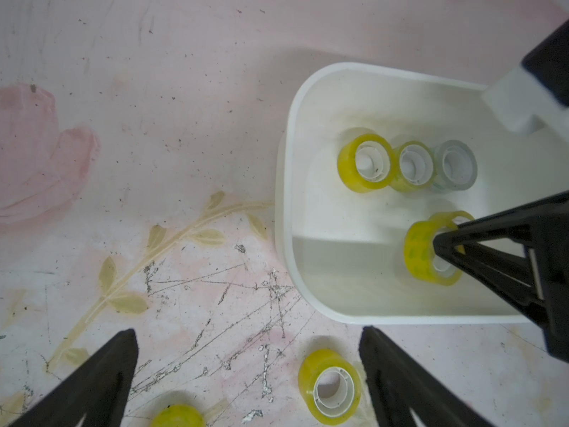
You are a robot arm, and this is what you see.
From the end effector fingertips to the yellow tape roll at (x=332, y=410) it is 160 millimetres.
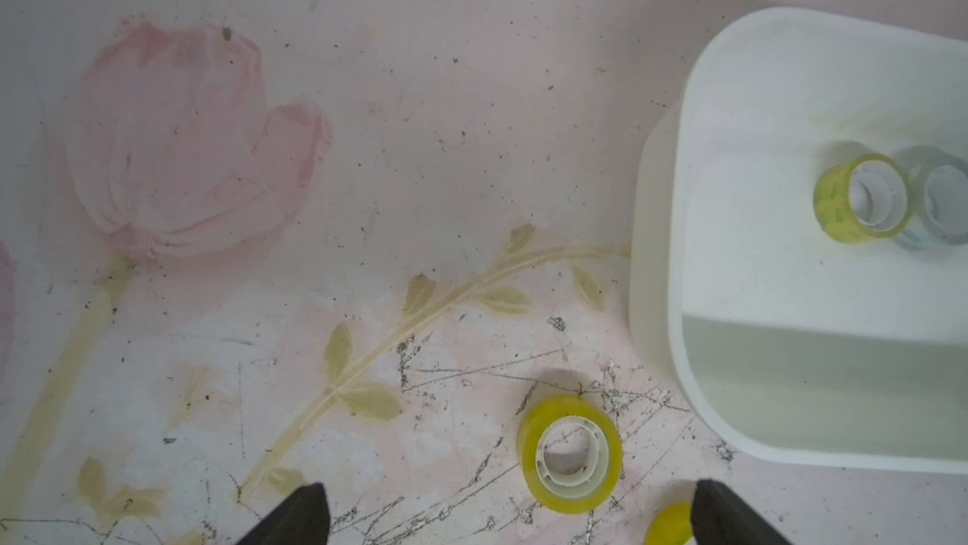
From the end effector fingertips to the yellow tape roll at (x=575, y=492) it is 109 millimetres.
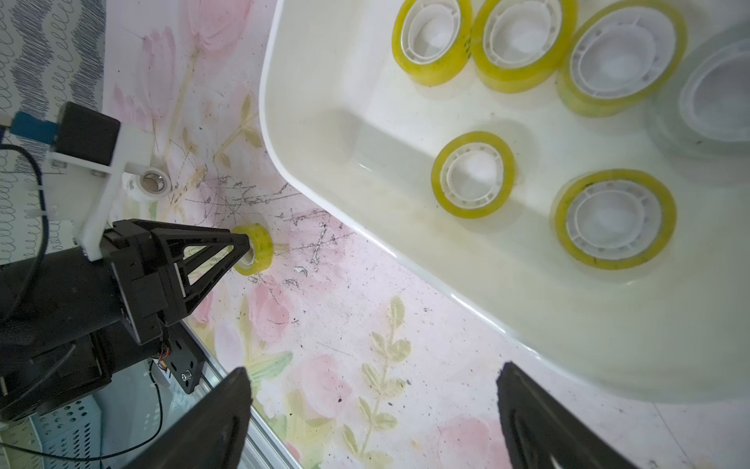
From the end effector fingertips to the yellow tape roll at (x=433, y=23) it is 194 millimetres.
